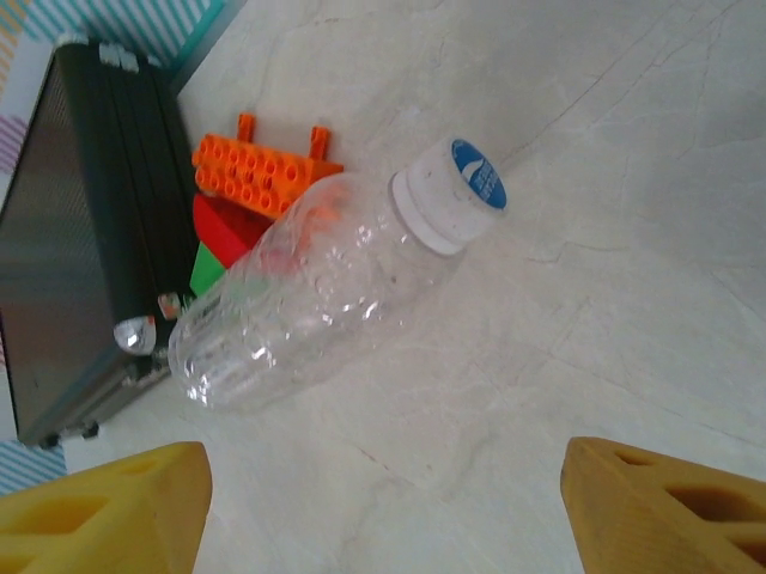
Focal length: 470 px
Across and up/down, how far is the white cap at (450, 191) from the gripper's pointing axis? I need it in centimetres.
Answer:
right 1.9 cm, then up 3.9 cm
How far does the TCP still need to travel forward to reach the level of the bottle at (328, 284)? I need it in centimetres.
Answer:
6.7 cm
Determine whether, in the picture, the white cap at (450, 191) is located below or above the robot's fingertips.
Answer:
above
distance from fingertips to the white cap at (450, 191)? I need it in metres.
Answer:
0.075 m
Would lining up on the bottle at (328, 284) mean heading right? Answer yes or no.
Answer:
no
